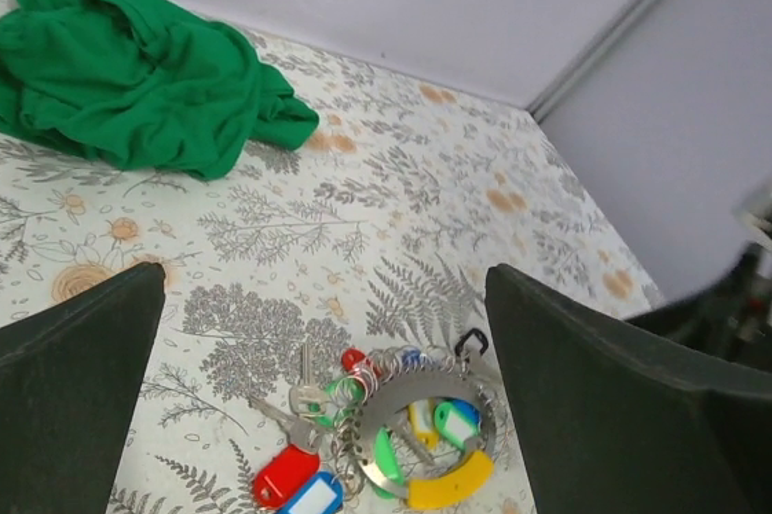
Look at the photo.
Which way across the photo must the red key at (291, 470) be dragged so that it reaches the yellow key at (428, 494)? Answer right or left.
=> Right
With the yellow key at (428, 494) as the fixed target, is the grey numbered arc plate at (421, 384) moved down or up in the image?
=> Down
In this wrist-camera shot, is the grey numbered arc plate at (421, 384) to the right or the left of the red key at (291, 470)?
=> Right
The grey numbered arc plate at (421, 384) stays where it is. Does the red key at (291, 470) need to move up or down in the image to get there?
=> Up
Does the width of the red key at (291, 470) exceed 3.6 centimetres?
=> No
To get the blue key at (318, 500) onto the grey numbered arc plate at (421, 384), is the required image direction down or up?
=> Up
